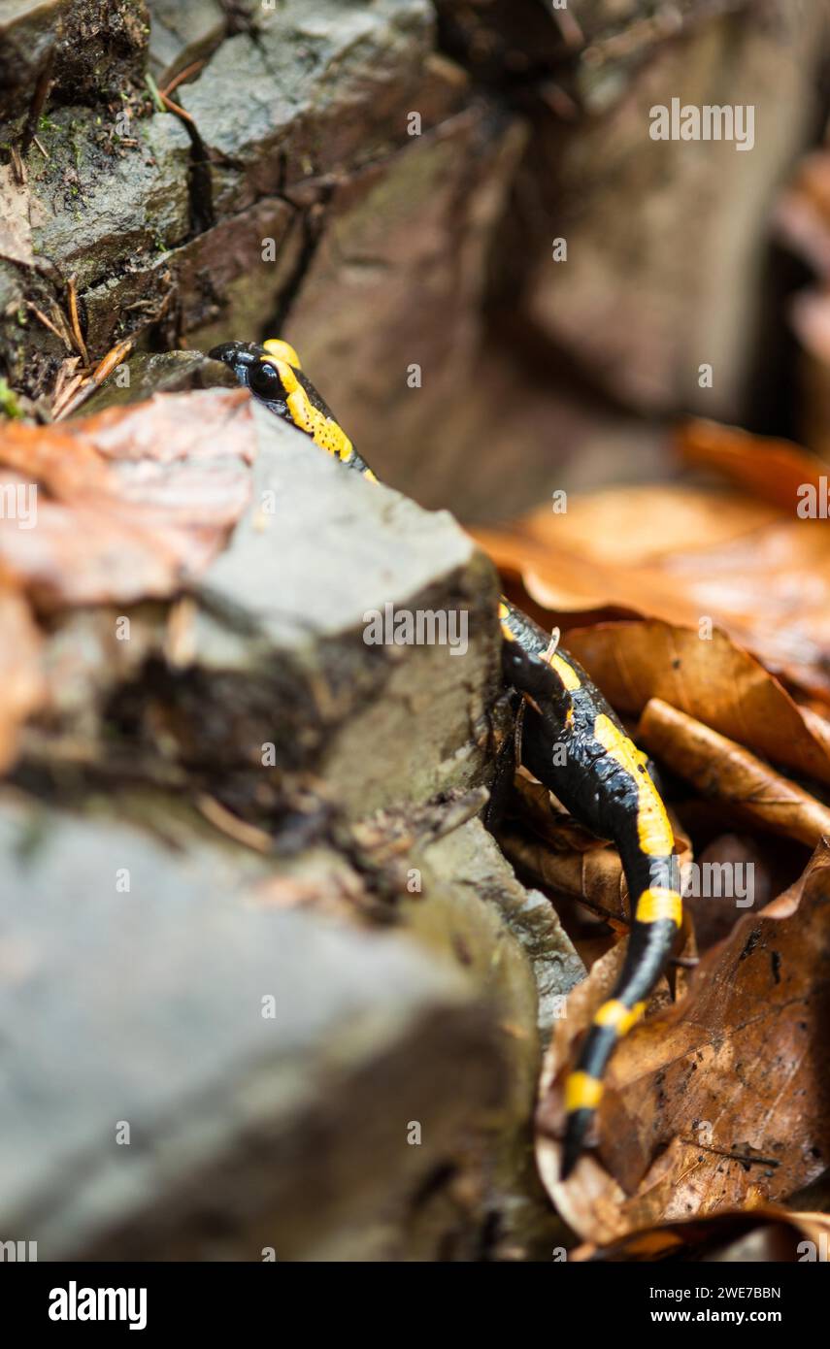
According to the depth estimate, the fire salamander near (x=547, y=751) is 31.3 cm from the camera.
